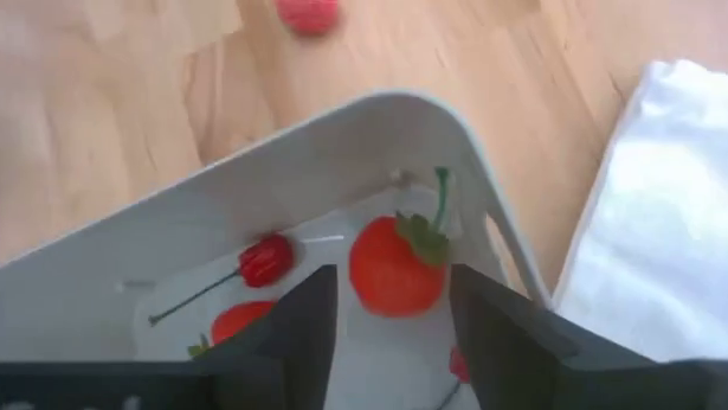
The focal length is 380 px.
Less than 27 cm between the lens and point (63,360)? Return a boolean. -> true
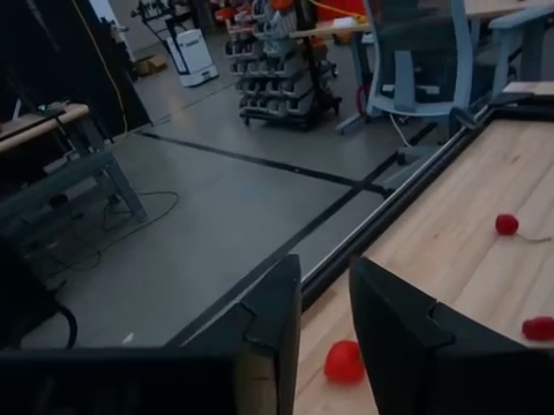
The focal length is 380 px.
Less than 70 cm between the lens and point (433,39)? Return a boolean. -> false
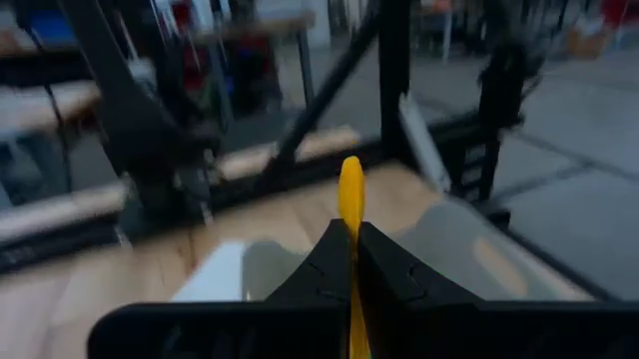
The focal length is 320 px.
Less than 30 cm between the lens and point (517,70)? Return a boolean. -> false
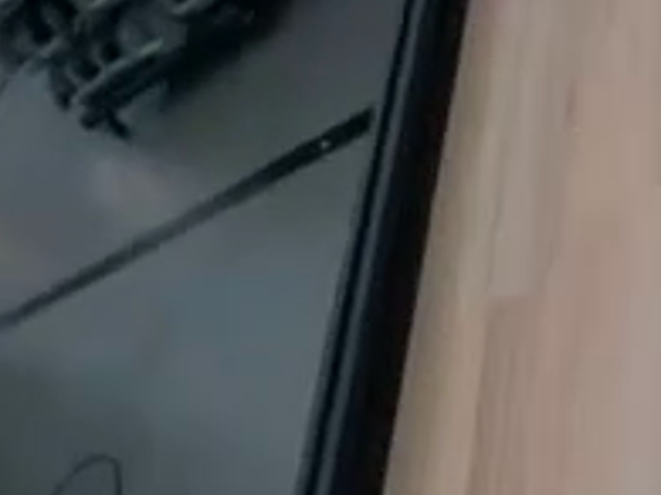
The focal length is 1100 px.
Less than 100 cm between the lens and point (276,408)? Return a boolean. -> false
